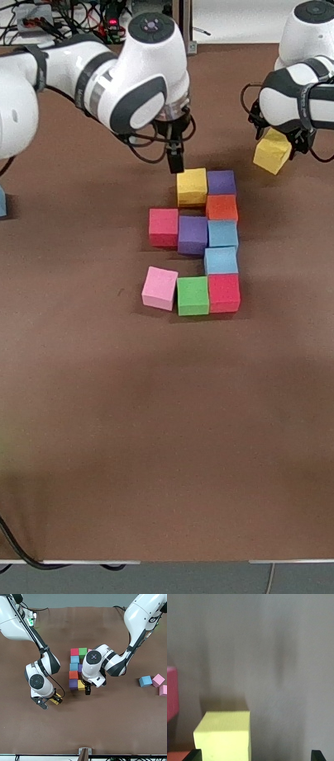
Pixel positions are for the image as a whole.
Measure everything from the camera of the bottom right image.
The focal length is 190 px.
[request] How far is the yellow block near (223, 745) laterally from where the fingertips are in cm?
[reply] 3.4 to the left
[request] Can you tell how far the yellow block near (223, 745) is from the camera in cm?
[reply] 18.2
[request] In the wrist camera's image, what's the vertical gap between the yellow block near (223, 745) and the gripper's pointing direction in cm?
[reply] 0.6 up
